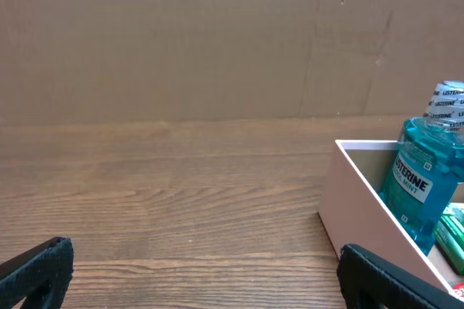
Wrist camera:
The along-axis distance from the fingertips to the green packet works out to 14.9 centimetres.
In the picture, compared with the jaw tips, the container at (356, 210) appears higher.
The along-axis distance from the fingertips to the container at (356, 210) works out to 13.5 centimetres.
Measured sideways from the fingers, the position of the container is 13.9 centimetres right.
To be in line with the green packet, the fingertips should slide 26.2 centimetres right.
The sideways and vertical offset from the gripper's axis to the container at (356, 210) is 13.9 centimetres right and 8.5 centimetres down.
